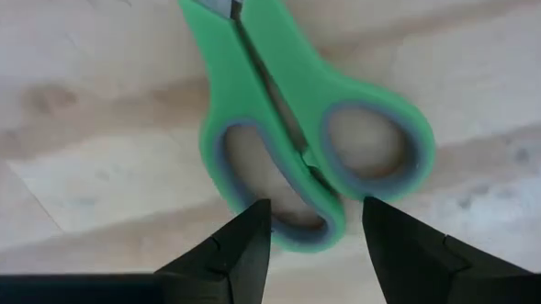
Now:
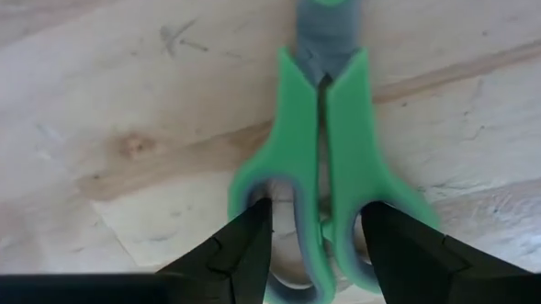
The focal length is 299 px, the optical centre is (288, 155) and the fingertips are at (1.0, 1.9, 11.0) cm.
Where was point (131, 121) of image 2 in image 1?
[48, 73]
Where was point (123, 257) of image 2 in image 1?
[47, 223]
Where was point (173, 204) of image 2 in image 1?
[101, 164]
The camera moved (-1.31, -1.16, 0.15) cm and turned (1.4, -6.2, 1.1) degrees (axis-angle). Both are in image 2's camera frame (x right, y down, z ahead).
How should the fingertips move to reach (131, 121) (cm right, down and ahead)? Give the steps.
Same point in image 1: (48, 73)
Lens distortion: small
Corrected for the turn = (48, 73) rotated by (-1.4, 6.2, -1.1) degrees = (97, 91)
Parallax in x = 97 − 131 = -34 px
Pixels from centre = 97 − 288 = -191 px
Depth = (focal length × move right − pixels from centre × move ahead) / parallax = (299 × (-1.31) − (-191) × 0.15) / (-34) = (-391.69 − (-28.65)) / (-34) = -363.04 / (-34) = 10.7 cm
Right of the camera = (x − centre x) × depth / focal length = (131 − 288) × 10.7 / 299 = -5.6 cm
Down from the camera = (y − centre y) × depth / focal length = (121 − 155) × 10.7 / 299 = -1.2 cm
Offset = (right, down, depth) − fingertips = (-5.6, -1.2, 10.7) − (1.0, 1.9, 11.0) = (-6.6, -3.1, -0.3) cm
Between the fingers? no
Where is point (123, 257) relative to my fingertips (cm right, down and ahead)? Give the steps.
Same point in image 1: (47, 223)
Lens distortion: small
Corrected for the turn = (47, 223) rotated by (-1.4, 6.2, -1.1) degrees = (96, 229)
Parallax in y = 229 − 257 = -28 px
Pixels from centre = 229 − 155 = 74 px
Depth = (focal length × move down − pixels from centre × move ahead) / parallax = (299 × (-1.16) − 74 × 0.15) / (-28) = (-346.84 − 11.1) / (-28) = -357.94 / (-28) = 12.8 cm
Right of the camera = (x − centre x) × depth / focal length = (123 − 288) × 12.8 / 299 = -7.1 cm
Down from the camera = (y − centre y) × depth / focal length = (257 − 155) × 12.8 / 299 = 4.4 cm
Offset = (right, down, depth) − fingertips = (-7.1, 4.4, 12.8) − (1.0, 1.9, 11.0) = (-8.1, 2.5, 1.8) cm
Between the fingers? no
